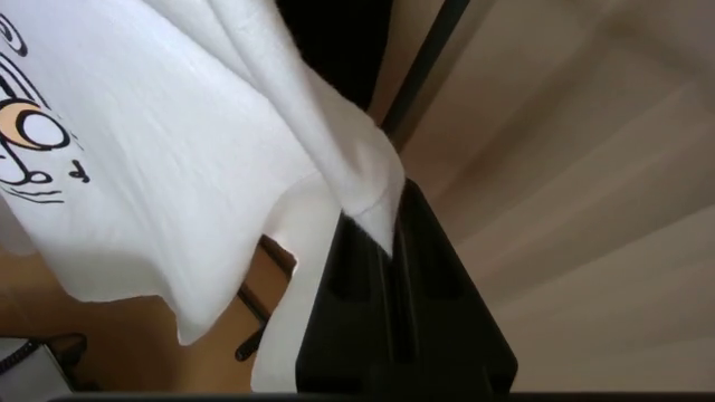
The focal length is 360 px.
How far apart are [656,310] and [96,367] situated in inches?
47.92

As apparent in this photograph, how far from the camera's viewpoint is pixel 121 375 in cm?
91.5

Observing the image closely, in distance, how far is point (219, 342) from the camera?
40.69 inches

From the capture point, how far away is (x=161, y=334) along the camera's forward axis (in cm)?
99.6

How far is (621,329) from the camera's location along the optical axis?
0.656m

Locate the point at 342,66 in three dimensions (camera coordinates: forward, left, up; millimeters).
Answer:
(716, 24, 269)

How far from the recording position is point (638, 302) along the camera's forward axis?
0.595 meters

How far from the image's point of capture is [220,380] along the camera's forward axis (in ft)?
3.232

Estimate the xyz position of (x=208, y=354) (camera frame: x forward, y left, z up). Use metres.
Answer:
(1.008, 0.409, -0.428)

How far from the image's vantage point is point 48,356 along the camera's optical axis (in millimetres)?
732

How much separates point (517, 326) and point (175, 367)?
894 millimetres

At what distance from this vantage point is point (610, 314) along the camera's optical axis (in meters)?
0.655

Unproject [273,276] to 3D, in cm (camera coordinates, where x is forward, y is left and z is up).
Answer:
(118.8, 26.7, -24.5)

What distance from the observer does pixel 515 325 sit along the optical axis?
868 millimetres
